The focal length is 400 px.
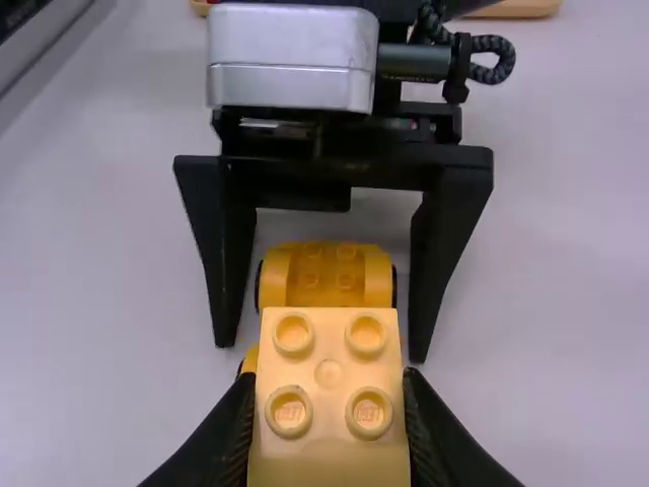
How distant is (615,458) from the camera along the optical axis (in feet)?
0.489

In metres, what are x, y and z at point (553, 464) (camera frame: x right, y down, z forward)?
(0.086, 0.081, 0.148)

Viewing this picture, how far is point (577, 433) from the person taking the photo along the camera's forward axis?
0.507ft

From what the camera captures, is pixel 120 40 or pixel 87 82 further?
pixel 120 40

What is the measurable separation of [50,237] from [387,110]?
19.7 cm

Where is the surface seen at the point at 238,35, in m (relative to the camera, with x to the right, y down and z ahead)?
(-0.020, -0.048, 0.089)

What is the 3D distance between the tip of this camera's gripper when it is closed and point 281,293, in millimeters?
73

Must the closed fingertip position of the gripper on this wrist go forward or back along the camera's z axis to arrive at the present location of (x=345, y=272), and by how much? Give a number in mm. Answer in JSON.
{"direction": "forward", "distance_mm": 78}

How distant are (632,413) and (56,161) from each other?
0.344 m

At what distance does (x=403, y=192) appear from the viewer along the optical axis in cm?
23.9

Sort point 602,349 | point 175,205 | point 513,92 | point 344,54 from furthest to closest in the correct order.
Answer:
point 513,92 → point 175,205 → point 602,349 → point 344,54

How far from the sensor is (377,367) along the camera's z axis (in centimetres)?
8.7

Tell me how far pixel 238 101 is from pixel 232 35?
0.014 meters

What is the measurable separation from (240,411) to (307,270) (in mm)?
105

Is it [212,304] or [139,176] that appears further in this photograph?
[139,176]

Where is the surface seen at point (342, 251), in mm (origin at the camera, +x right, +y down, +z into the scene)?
(7, 1, 179)

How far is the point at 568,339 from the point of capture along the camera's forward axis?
17.9cm

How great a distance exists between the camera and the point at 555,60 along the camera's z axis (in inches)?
13.20

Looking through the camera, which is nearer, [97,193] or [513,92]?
[97,193]

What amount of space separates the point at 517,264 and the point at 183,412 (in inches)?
6.85

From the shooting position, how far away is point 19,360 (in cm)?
17.7

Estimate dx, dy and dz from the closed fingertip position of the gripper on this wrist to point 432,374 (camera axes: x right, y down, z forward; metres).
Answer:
(0.045, 0.019, 0.075)

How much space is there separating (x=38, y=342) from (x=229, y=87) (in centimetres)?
16.4

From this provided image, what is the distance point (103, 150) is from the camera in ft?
0.882

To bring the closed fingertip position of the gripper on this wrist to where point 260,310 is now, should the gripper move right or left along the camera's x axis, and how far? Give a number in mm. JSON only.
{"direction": "left", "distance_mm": 28}

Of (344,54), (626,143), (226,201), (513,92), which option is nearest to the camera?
(344,54)

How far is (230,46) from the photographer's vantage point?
8.9cm
